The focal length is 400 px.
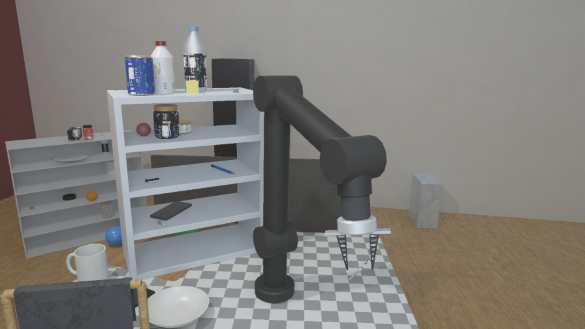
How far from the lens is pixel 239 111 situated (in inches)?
56.80

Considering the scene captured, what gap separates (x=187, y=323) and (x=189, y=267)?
0.314 m

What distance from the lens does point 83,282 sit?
75.2cm

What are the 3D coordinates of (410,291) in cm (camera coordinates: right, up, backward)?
(75.4, -81.2, -253.4)

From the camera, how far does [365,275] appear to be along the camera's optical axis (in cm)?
128.5

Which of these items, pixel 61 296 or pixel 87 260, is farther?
pixel 87 260

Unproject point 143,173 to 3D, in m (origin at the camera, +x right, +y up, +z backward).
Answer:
(-0.495, -0.031, -1.314)

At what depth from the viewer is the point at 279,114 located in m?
1.001

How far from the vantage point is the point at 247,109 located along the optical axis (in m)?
1.374

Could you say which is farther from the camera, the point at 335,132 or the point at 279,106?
the point at 279,106

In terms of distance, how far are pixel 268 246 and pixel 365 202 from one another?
0.394 meters

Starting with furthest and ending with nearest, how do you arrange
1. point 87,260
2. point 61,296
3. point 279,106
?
point 87,260 → point 279,106 → point 61,296

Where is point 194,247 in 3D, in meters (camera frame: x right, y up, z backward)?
(-0.345, -0.292, -1.400)

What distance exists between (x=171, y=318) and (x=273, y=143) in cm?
53.6

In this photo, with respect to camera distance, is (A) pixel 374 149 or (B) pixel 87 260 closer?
(A) pixel 374 149

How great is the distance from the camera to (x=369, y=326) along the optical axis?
1.041m

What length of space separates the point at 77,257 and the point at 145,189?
0.895ft

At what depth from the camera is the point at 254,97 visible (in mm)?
1029

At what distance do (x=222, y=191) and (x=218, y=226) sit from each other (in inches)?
12.26

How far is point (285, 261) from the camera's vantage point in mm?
1138

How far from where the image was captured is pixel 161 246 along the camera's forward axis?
1399mm

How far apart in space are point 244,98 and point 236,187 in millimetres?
736

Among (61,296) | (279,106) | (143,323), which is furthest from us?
(279,106)
